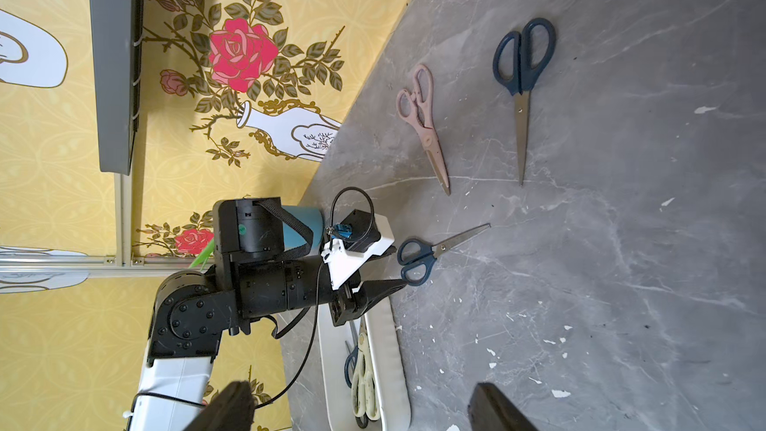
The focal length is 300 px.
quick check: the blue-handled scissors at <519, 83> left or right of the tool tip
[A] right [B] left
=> A
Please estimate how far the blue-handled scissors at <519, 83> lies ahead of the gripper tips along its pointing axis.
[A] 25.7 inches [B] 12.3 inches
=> B
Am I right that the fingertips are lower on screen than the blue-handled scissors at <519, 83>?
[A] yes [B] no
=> A
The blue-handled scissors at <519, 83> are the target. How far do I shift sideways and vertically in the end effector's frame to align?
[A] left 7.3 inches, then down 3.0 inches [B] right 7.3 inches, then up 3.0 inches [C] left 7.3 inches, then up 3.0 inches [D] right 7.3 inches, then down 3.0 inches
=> B
